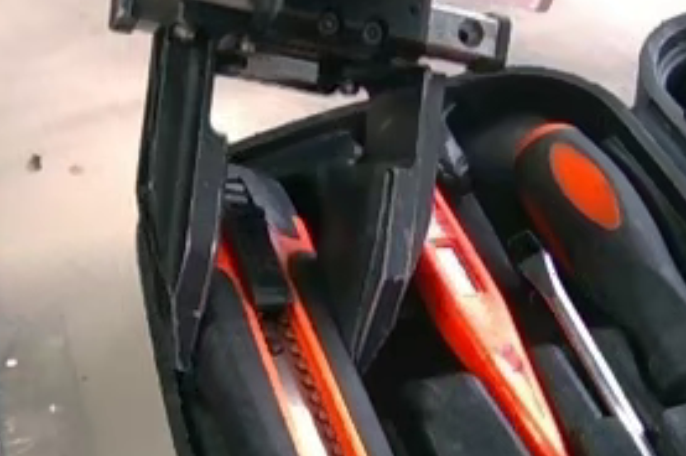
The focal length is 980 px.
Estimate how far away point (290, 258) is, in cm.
22.2
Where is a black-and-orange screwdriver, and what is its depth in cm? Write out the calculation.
Position in the image: (583, 201)
Edges: (590, 300), (668, 246)
Apparent size = √((668 − 590)² + (300 − 246)²) = 95 px
Real size ≈ 2.2 cm
Depth = focal length × real size ÷ apparent size = 980 × 2.2 ÷ 95 = 22.7 cm
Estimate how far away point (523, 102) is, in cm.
26.3
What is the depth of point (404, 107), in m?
0.213
